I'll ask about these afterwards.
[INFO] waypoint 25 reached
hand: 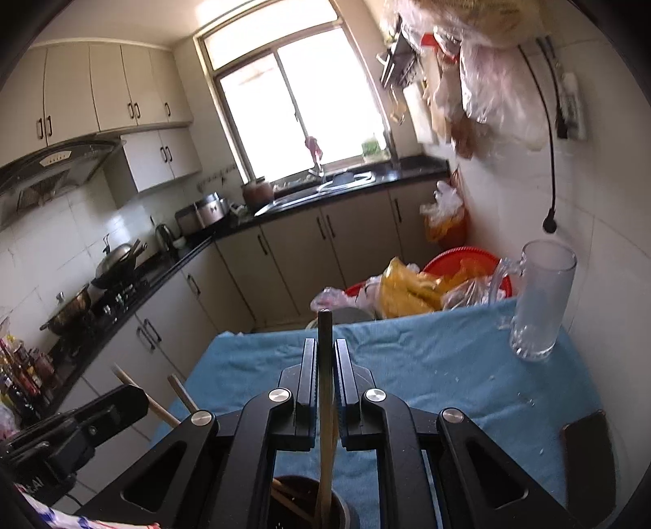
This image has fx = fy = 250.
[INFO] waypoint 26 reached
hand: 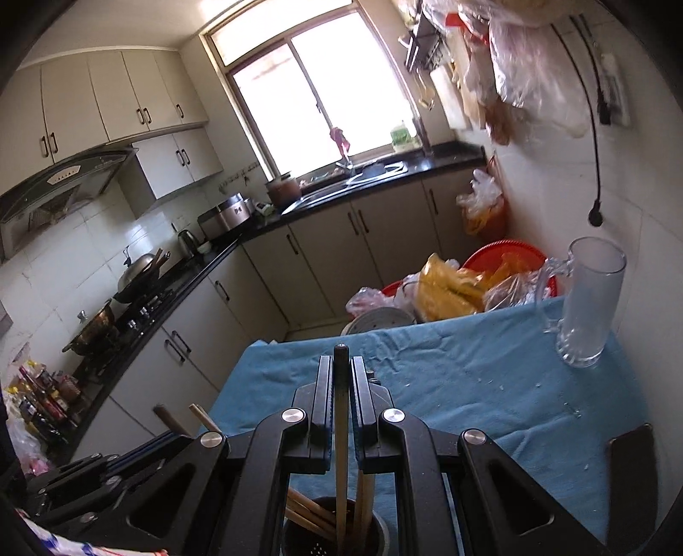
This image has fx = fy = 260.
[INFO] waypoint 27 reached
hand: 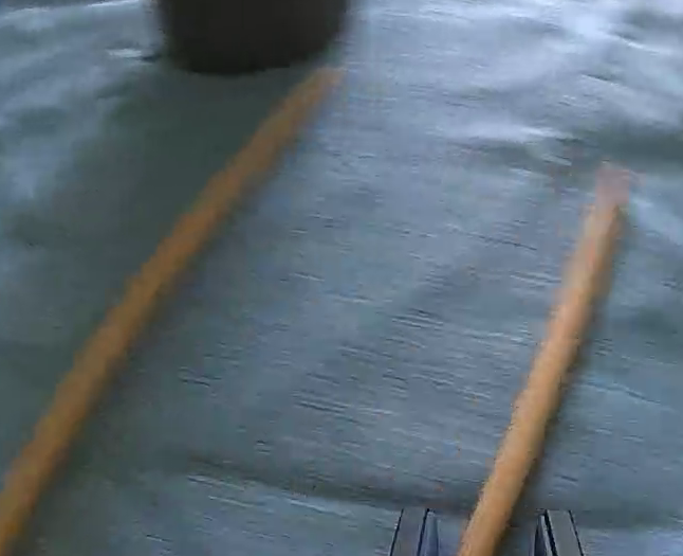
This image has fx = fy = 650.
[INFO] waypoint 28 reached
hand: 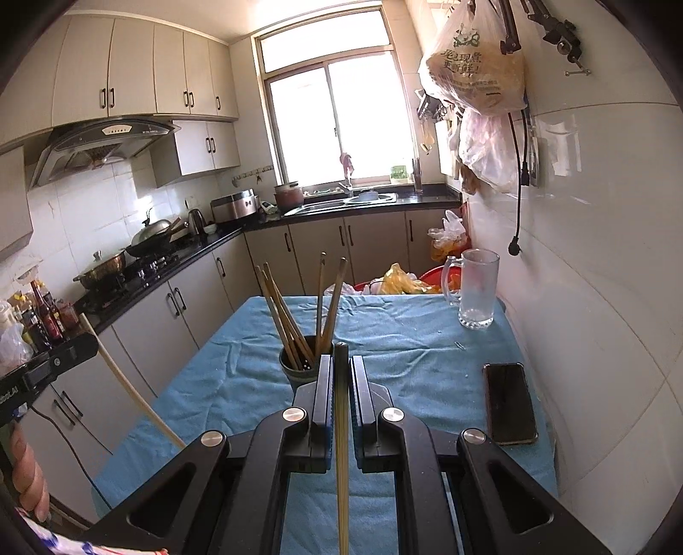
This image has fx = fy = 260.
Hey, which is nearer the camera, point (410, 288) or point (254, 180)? point (410, 288)
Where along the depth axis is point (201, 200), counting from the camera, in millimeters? 1959
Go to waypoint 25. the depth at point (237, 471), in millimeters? 46
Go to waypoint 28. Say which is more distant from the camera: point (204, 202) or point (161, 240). point (204, 202)
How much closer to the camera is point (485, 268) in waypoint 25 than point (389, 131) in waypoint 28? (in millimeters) 1090
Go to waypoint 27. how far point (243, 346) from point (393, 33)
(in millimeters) 128
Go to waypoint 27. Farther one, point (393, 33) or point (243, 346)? point (393, 33)
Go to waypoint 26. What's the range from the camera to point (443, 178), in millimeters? 1061
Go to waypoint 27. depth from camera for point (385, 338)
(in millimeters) 151
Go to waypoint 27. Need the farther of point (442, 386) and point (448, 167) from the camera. point (448, 167)
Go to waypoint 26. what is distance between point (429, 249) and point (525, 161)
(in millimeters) 757
